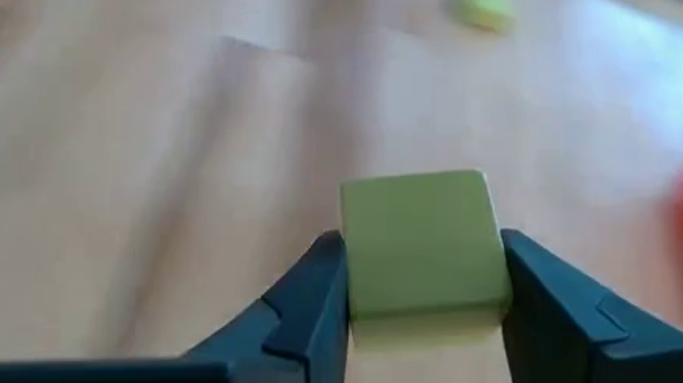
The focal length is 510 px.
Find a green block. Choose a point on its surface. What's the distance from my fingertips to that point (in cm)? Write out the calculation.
Where the fingertips would meet: at (418, 255), depth: about 10.9 cm
Green block: at (426, 250), depth: about 9.6 cm
Forward = object depth - fingertip depth = 9.6 - 10.9 = -1.3 cm
Right of the fingertips: about 0.0 cm
Down from the fingertips: about -0.3 cm
Distance = sqrt(forward^2 + right^2 + down^2) = sqrt((-1.3)^2 + 0.0^2 + (-0.3)^2) = 1.3 cm
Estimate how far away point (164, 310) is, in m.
0.19
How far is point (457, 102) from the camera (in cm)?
29.8
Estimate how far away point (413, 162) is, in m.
0.27
